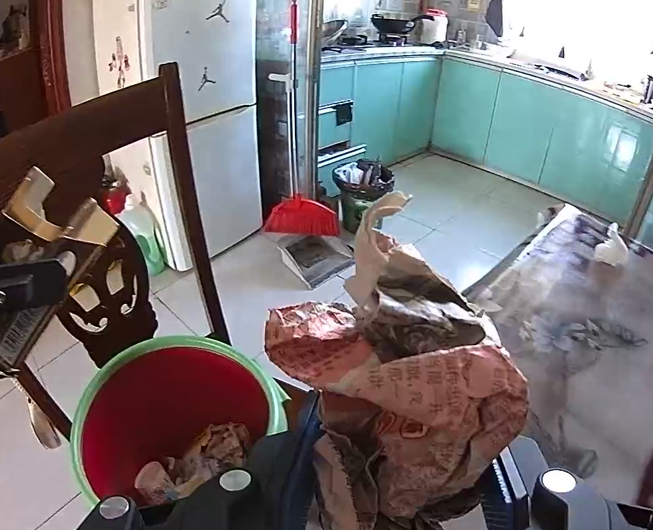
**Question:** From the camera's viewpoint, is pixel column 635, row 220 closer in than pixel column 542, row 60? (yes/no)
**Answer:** Yes.

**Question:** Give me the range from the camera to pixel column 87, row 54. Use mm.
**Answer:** About 1436 mm.

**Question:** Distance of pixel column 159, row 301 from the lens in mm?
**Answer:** About 1571 mm.

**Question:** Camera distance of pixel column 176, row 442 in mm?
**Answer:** About 532 mm.

